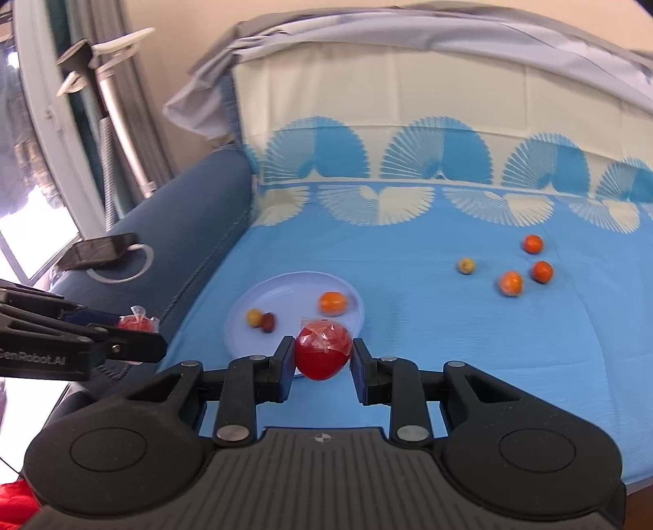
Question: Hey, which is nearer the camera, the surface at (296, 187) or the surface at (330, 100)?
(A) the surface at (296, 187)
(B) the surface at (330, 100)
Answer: (B) the surface at (330, 100)

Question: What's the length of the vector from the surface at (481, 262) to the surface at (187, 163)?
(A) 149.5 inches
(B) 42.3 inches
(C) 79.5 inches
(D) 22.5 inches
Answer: (B) 42.3 inches

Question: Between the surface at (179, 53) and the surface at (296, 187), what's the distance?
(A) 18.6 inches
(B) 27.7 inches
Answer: (B) 27.7 inches

